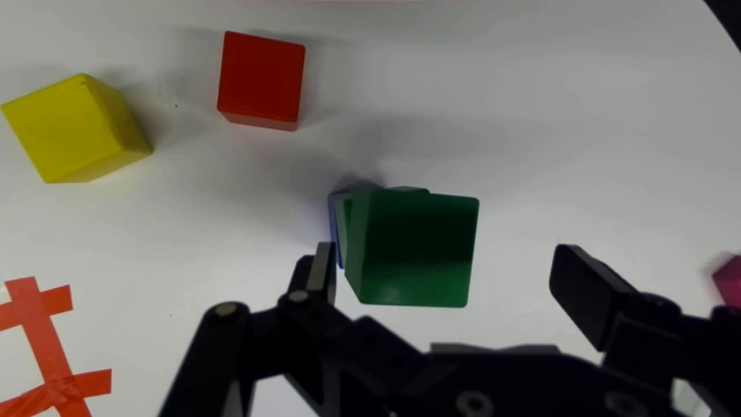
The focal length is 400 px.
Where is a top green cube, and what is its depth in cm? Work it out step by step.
Pixel: (418, 240)
Edges: (403, 304), (415, 192)
Size in the image = sqrt((415 - 403)**2 + (304 - 192)**2) = 113 px
True size ~ 4.9 cm
Depth = focal length * true size / size in the image = 400 * 4.9 / 113 = 17.3 cm
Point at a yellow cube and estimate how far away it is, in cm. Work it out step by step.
Pixel: (70, 128)
Edges: (25, 152), (130, 106)
Size in the image = sqrt((130 - 25)**2 + (152 - 106)**2) = 115 px
True size ~ 6.9 cm
Depth = focal length * true size / size in the image = 400 * 6.9 / 115 = 24.0 cm
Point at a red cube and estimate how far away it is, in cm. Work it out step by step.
Pixel: (261, 78)
Edges: (219, 76), (302, 87)
Size in the image = sqrt((302 - 219)**2 + (87 - 76)**2) = 84 px
True size ~ 5.1 cm
Depth = focal length * true size / size in the image = 400 * 5.1 / 84 = 24.3 cm
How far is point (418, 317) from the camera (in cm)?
33.4
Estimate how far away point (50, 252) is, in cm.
27.8
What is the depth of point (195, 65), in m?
0.288
